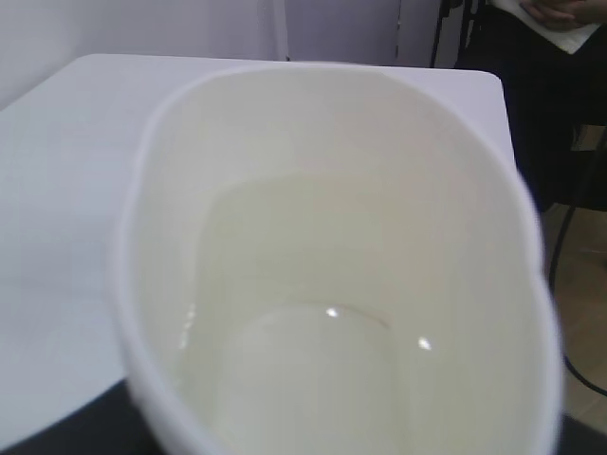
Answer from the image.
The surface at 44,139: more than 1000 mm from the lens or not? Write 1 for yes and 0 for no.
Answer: 0
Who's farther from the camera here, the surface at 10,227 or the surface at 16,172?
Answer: The surface at 16,172
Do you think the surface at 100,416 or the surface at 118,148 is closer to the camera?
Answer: The surface at 100,416
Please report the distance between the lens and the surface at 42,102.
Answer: 599 mm
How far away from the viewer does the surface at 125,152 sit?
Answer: 497 mm
